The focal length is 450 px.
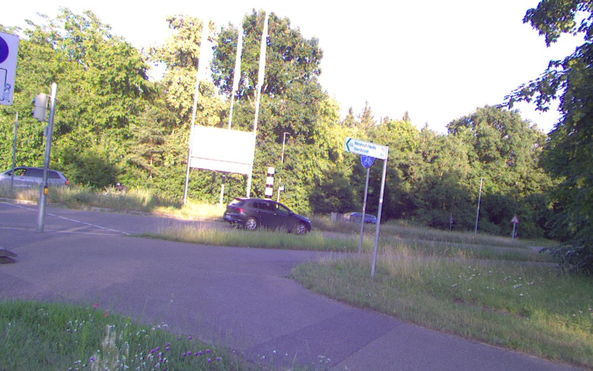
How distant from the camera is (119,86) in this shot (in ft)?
162

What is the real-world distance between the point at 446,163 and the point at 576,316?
5839 cm

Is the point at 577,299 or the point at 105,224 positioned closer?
the point at 577,299

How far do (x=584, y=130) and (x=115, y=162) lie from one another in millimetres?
41085

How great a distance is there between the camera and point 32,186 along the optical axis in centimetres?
2081

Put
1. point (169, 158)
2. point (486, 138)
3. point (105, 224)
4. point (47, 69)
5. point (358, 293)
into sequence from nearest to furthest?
point (358, 293) → point (105, 224) → point (169, 158) → point (47, 69) → point (486, 138)

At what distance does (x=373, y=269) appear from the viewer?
31.0ft

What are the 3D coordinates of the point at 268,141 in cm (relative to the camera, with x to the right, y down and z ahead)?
(-294, -441, 4763)

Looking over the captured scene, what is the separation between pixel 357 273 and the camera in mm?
8888

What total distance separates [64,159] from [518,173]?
6844 cm

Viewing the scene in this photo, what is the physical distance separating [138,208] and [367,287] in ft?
50.8

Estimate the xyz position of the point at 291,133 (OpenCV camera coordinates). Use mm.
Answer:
(-497, -5562, 50846)

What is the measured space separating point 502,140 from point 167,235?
233ft

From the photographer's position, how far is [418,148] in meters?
66.7

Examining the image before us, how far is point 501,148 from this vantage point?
71.7m

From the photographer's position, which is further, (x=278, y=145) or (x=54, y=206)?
(x=278, y=145)

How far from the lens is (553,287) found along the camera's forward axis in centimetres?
926

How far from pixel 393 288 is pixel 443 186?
189 feet

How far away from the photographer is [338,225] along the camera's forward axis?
1071 inches

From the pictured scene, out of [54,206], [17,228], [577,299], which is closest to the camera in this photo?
[577,299]

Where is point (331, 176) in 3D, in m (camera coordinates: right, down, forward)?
(4.81, -1.15, 61.68)

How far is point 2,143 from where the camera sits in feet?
126

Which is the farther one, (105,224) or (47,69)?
(47,69)
